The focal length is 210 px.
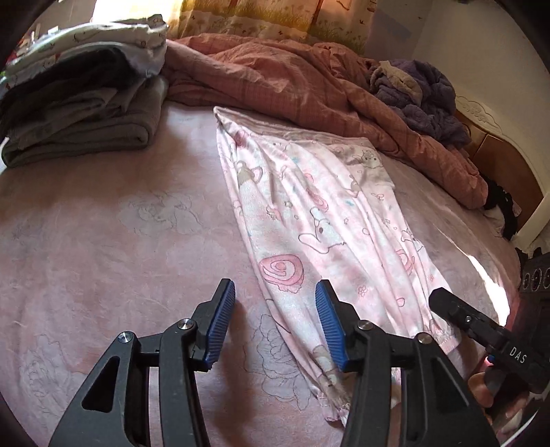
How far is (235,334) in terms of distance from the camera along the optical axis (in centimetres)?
11.3

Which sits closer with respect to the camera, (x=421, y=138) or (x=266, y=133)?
(x=266, y=133)

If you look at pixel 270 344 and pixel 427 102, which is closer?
pixel 270 344

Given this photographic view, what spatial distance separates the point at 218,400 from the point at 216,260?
9.4 centimetres

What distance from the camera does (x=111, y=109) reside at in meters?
0.169

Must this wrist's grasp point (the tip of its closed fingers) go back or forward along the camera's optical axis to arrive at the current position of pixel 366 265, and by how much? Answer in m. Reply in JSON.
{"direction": "forward", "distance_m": 0.029}

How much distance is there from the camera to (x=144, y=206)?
0.518 feet

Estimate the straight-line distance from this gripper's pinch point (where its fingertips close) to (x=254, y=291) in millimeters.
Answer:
15

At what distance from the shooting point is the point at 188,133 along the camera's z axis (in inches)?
10.24

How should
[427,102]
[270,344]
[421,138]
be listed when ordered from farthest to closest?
[427,102] > [421,138] > [270,344]

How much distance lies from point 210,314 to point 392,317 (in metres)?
0.127

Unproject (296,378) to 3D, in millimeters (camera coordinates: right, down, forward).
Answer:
(13, 87, 102)

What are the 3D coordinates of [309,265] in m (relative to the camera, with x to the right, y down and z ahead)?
(0.025, 0.026, 0.147)

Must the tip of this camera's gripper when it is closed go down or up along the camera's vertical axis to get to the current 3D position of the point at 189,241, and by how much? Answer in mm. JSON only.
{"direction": "up", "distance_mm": 26}

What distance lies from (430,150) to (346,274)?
53.6 cm

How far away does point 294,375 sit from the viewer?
0.103m

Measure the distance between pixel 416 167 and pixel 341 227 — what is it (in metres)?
0.487

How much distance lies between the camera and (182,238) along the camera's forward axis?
14.9cm

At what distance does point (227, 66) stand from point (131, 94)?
23.2 cm

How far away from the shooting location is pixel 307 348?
10.9cm

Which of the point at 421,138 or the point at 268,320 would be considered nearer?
the point at 268,320

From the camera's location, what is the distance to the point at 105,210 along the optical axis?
0.140m

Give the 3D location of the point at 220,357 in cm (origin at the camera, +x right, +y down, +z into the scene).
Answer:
(-3.0, 7.2, 10.0)

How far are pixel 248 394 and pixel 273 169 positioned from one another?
204 mm

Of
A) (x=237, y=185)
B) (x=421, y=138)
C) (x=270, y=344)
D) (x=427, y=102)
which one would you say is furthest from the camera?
(x=427, y=102)

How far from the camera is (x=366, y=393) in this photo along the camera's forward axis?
0.043 m

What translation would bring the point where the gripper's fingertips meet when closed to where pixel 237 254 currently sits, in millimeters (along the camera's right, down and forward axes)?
(-26, -17, 21)
